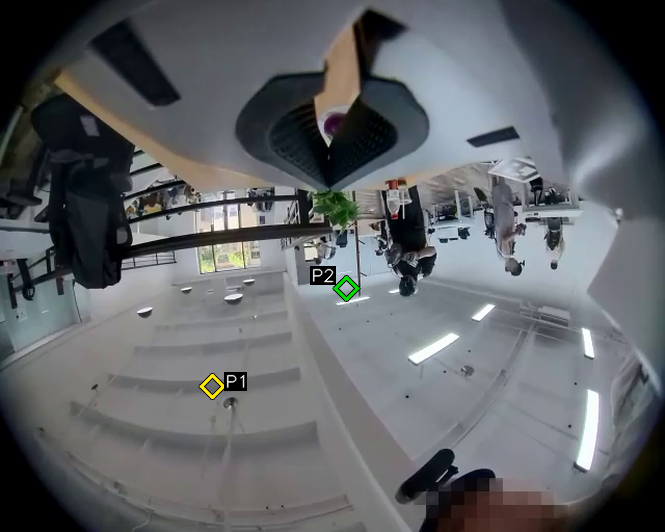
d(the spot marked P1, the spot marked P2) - 489 cm
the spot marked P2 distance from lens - 577 cm
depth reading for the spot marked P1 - 230 cm
